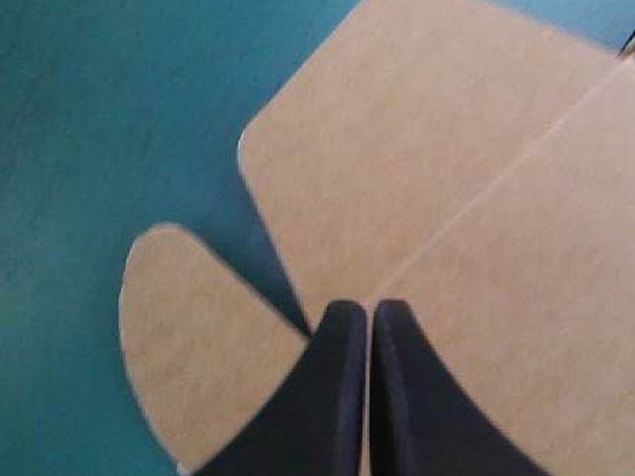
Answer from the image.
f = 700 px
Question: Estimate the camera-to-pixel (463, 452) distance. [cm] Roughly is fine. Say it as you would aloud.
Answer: eight centimetres

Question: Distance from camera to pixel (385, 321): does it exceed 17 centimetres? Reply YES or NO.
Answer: NO

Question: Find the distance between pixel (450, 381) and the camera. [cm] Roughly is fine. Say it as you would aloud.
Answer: nine centimetres

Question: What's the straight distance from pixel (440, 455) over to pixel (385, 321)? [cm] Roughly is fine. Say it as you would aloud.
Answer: three centimetres

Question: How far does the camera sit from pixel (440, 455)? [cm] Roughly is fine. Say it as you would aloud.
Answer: eight centimetres

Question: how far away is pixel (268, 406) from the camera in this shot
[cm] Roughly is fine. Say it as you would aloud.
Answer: nine centimetres

